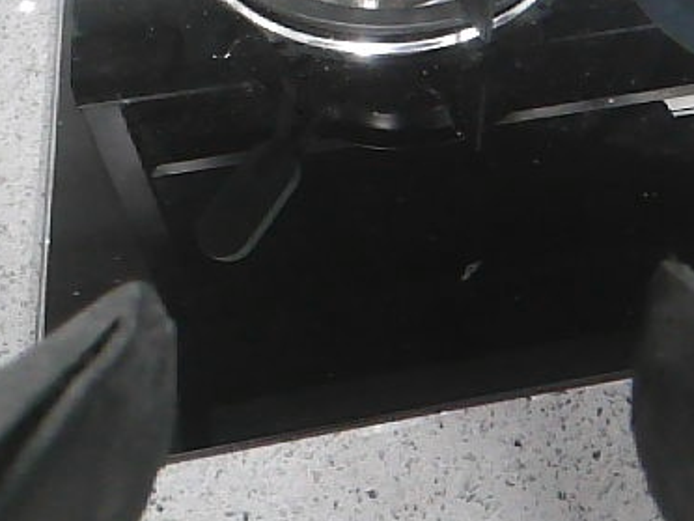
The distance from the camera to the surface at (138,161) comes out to 36 centimetres.
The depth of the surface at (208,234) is 34 centimetres.
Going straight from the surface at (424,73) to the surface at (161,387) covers 28 centimetres.
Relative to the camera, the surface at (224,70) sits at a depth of 38 centimetres.
